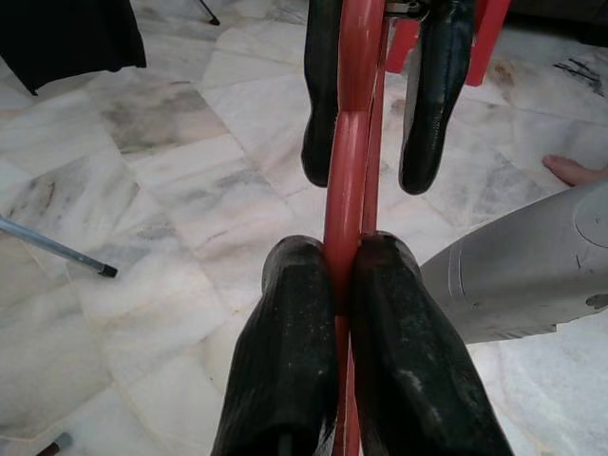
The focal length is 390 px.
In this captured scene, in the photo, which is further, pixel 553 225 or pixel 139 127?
pixel 139 127

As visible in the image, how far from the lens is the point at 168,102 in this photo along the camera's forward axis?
4.070ft

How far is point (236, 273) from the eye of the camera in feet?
3.040

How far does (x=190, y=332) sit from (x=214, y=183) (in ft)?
1.368

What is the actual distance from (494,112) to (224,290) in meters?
1.029

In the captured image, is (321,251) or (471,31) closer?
(321,251)

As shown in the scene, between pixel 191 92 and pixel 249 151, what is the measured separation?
0.338m

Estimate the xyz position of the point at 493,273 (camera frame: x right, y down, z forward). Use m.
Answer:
(0.139, 0.035, 0.285)

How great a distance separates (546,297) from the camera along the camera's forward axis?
26.3cm

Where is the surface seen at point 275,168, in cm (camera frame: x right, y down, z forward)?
(-9.1, -16.6, 110.0)

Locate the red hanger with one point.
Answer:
(348, 161)

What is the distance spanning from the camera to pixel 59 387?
2.600 feet

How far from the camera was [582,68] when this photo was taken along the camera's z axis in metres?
1.394

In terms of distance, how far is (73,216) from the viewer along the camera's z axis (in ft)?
3.296

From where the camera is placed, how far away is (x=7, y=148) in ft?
3.680

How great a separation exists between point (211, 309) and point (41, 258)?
45.5 centimetres

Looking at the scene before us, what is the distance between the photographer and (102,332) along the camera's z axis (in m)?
0.849
